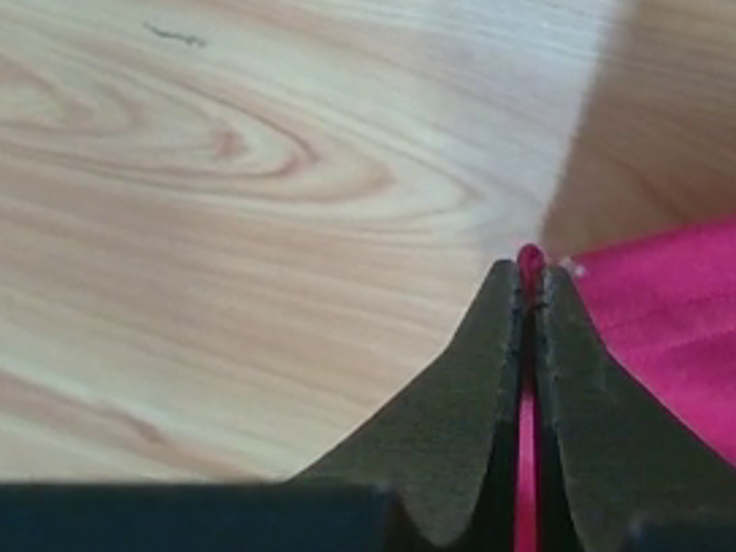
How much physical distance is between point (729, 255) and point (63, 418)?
0.209 meters

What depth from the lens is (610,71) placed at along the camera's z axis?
19.1 centimetres

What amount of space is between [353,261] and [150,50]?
0.064m

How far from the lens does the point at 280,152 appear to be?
0.767ft

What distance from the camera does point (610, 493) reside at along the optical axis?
0.074m

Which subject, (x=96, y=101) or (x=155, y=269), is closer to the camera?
(x=96, y=101)

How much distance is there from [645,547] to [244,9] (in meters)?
0.191

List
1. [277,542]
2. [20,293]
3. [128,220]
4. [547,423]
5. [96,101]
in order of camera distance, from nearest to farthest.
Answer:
[277,542] → [547,423] → [96,101] → [128,220] → [20,293]

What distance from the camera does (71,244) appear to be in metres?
0.279

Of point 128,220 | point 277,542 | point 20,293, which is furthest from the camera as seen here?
point 20,293

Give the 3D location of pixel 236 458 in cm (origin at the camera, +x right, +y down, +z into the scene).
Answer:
(-3.5, 5.0, 31.4)

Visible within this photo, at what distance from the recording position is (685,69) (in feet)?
0.606

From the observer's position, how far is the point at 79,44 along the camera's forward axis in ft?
0.769

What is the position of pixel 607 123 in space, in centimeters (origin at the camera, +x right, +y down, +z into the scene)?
(4.6, -2.9, 19.8)

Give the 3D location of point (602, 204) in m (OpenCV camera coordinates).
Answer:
(0.048, -0.015, 0.211)

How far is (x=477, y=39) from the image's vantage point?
0.197 metres

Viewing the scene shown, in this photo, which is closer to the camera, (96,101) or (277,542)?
(277,542)

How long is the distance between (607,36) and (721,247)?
48mm

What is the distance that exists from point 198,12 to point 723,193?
11.2cm

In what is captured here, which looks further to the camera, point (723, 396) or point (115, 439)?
point (115, 439)

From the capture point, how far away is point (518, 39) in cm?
19.4

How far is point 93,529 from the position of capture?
0.035 meters

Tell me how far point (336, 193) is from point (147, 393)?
0.103m
